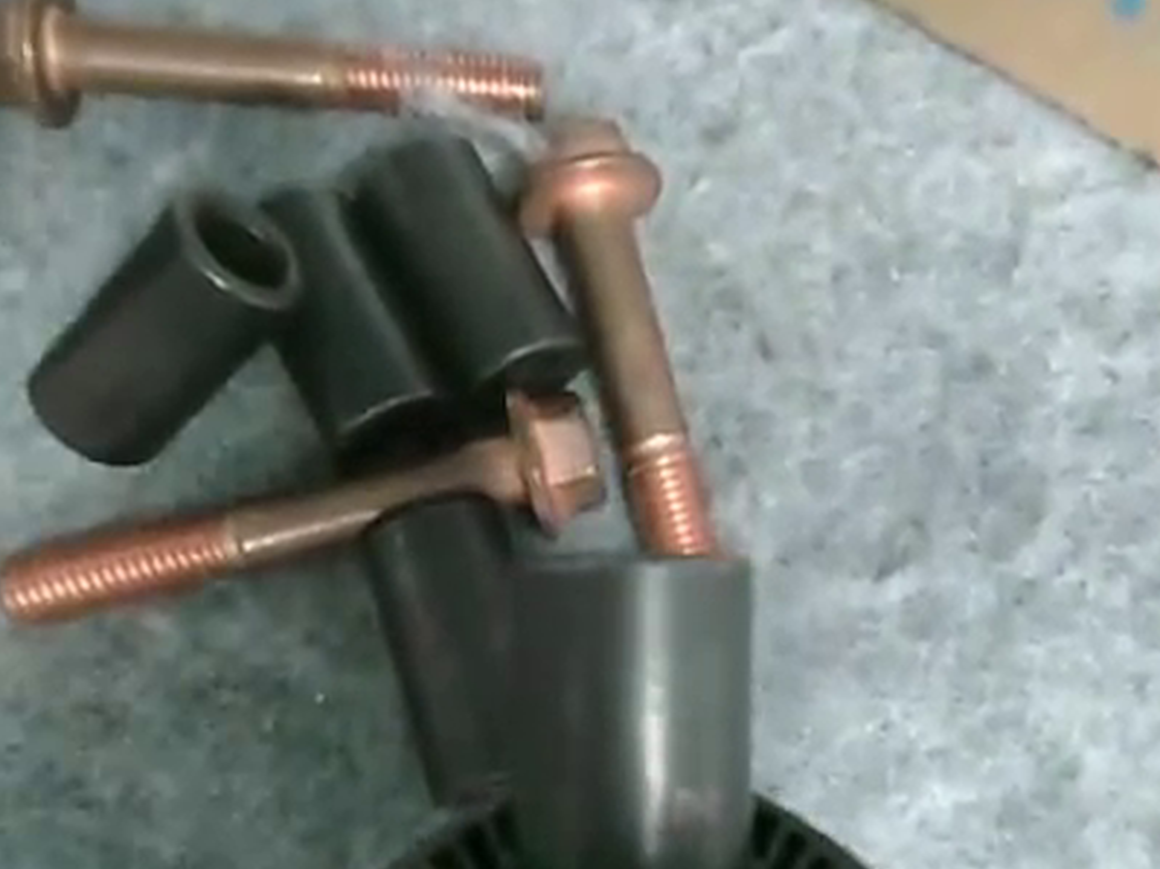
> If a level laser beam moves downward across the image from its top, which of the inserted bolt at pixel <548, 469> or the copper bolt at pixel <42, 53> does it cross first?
the copper bolt
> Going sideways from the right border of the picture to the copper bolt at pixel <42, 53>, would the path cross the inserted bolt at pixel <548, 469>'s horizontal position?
yes
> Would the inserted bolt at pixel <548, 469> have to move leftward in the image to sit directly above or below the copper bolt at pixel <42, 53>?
yes
